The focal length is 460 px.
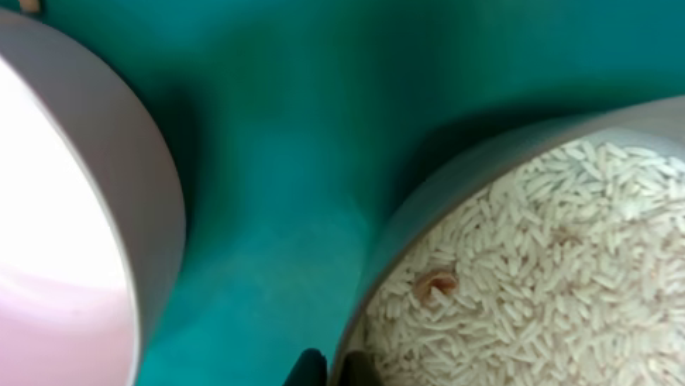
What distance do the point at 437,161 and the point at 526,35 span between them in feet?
0.112

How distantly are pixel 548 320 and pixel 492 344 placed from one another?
0.014 m

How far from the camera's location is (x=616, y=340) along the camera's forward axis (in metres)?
0.110

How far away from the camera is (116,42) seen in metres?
0.116

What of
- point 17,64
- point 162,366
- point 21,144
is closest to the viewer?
point 17,64

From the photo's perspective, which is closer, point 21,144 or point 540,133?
point 540,133

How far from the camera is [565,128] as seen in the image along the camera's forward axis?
0.324 ft

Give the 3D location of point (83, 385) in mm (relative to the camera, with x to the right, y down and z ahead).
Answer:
(-68, 50, 116)

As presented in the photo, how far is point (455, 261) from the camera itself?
0.355 ft

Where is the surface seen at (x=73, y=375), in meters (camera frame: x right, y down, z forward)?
(-0.073, 0.050, 0.120)

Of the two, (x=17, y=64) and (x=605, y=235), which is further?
(x=605, y=235)

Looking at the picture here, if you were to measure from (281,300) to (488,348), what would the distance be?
0.196 feet

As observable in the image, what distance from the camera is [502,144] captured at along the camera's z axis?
0.106 meters

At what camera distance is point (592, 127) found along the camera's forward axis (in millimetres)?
97

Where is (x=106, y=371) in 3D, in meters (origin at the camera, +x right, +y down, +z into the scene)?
(-0.062, 0.047, 0.116)

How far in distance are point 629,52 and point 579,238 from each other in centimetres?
4.2

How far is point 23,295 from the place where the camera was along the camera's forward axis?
0.137 metres

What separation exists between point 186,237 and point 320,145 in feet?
0.162

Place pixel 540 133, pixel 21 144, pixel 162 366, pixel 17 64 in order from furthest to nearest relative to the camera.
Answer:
1. pixel 162 366
2. pixel 21 144
3. pixel 540 133
4. pixel 17 64

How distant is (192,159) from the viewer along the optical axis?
0.406 ft

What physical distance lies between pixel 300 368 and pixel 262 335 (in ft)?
0.207

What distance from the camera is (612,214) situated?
0.338 feet

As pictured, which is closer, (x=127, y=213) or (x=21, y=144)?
(x=127, y=213)
